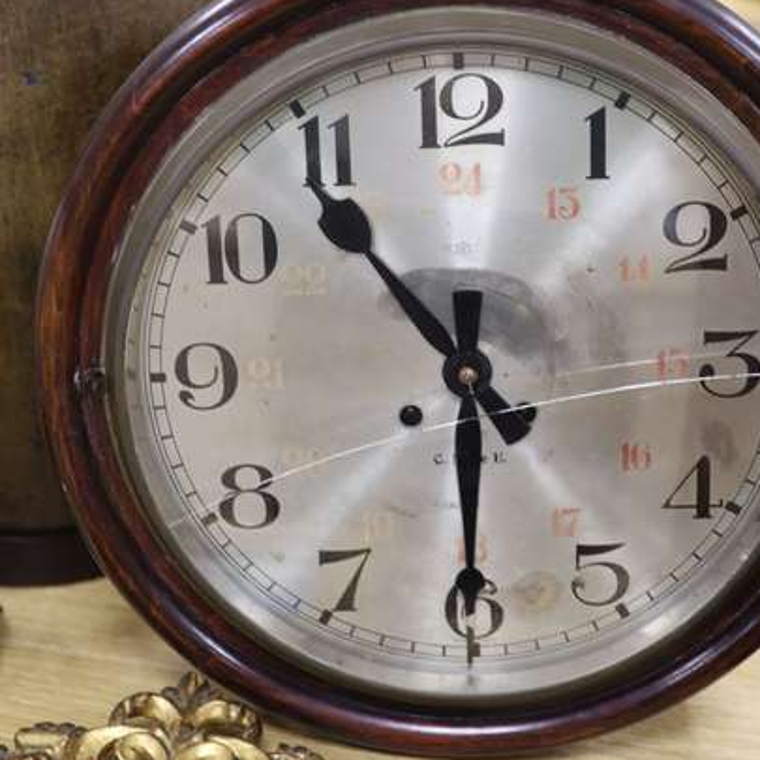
Guess how far the numeral 9 is from the lens.
Maybe 41.2 in.
Tell me the distance from the viewpoint to the black clock hand at column 470, row 455.
It's 41.4 in away.
What distance is point column 674, row 288 from the camera at?
It's roughly 40.6 in from the lens.
The circular mahogany clock case is how far from the camera?
Close to 40.7 in.
So how far away from us is point column 212, row 220 in this picture?
I'd say 40.4 in.
distance from camera to point column 443, row 211?
Somewhere near 40.2 in.
